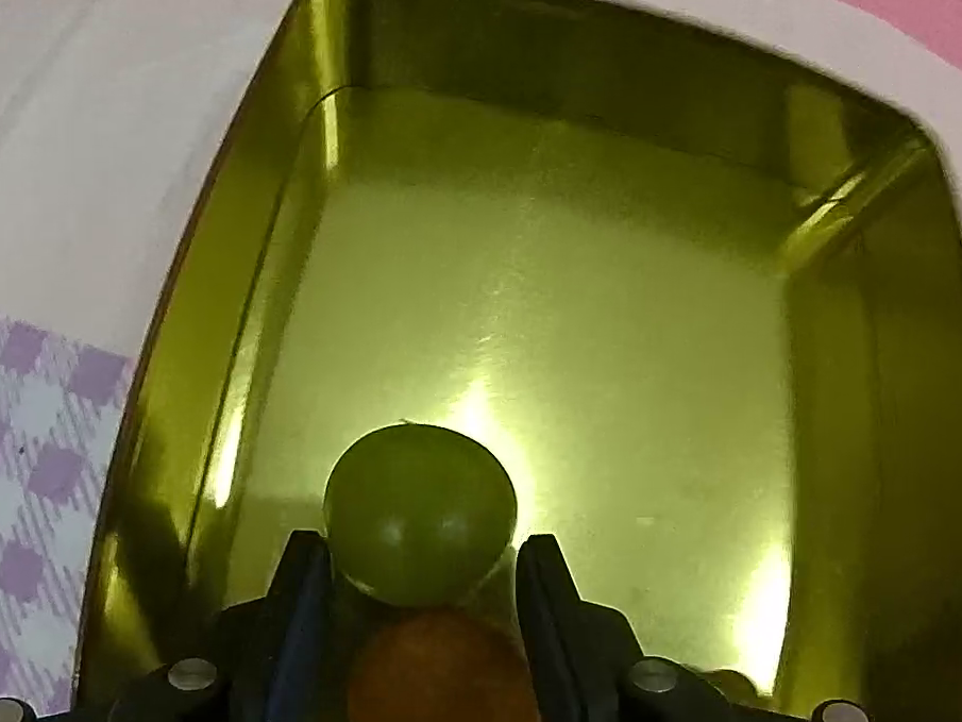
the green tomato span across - 3.3 centimetres
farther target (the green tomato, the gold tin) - The gold tin
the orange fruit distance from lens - 10.1 centimetres
